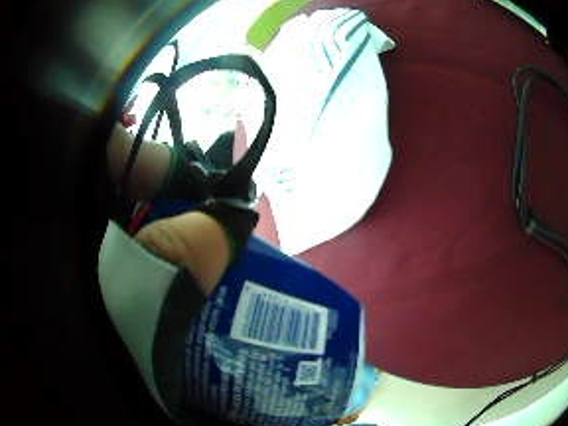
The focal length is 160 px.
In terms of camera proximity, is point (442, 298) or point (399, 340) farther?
point (399, 340)

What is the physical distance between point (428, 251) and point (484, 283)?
0.054m

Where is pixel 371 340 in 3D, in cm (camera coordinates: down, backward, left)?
(15.6, -13.4, -8.7)

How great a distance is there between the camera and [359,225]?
0.132 metres

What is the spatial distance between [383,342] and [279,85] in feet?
1.137

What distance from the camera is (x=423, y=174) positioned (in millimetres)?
79

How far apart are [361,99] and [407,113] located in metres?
0.042

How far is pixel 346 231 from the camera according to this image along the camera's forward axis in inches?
5.81

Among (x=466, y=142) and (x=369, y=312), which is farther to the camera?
(x=369, y=312)

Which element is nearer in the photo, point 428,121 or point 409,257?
point 428,121

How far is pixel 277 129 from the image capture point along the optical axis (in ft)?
0.644

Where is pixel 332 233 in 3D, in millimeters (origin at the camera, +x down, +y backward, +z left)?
(21, -156, -48)

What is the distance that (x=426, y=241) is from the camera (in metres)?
0.080

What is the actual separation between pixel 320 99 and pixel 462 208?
148mm

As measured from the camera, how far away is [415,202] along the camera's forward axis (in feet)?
0.283

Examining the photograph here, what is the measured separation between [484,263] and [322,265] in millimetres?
168

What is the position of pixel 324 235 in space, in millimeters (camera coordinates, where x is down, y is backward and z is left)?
(24, -166, -42)

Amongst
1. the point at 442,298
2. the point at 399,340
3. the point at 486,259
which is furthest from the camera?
the point at 399,340

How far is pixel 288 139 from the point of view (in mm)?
179

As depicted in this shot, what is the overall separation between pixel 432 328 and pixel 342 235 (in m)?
0.130

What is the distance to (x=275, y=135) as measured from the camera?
0.665 ft

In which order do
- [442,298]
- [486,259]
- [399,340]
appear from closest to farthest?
1. [486,259]
2. [442,298]
3. [399,340]

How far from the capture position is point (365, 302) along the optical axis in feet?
0.446
